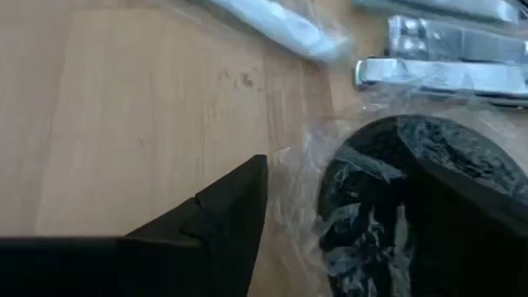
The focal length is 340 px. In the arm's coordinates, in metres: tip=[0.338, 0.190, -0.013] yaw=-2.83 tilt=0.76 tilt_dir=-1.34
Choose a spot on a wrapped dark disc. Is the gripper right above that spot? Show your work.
Wrapped dark disc: pixel (372, 195)
Where the gripper would land: (335, 168)
Error right in the picture: about 0.007 m
Error up in the picture: about -0.012 m
Picture right, in the arm's axes = (cos(yaw), sin(yaw)) = (cos(-2.83), sin(-2.83)) = (-0.952, -0.307)
Picture up, in the arm's axes = (-sin(yaw), cos(yaw)) = (0.307, -0.952)
Move = error right * picture right + error up * picture up = 0.007 * (-0.952, -0.307) + (-0.012) * (0.307, -0.952) = (-0.010, 0.009) m
Target = tip + move = (0.338, 0.190) + (-0.010, 0.009) = (0.328, 0.199) m
Distance to move = sqrt((-0.010)^2 + 0.009^2) = 0.013 m
Lined up (within 0.02 m)? 0.013 < 0.02, so yes
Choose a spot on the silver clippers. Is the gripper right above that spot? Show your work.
Silver clippers: pixel (452, 53)
Where the gripper would land: (335, 168)
Error right in the picture: about 0.042 m
Error up in the picture: about 0.039 m
Picture right, in the arm's axes = (cos(yaw), sin(yaw)) = (cos(-2.83), sin(-2.83)) = (-0.952, -0.307)
Picture up, in the arm's axes = (-sin(yaw), cos(yaw)) = (0.307, -0.952)
Move = error right * picture right + error up * picture up = 0.042 * (-0.952, -0.307) + 0.039 * (0.307, -0.952) = (-0.028, -0.050) m
Target = tip + move = (0.338, 0.190) + (-0.028, -0.050) = (0.310, 0.140) m
Distance to move = sqrt((-0.028)^2 + (-0.050)^2) = 0.057 m
Lined up (within 0.02 m)? 0.057 >= 0.02, so no
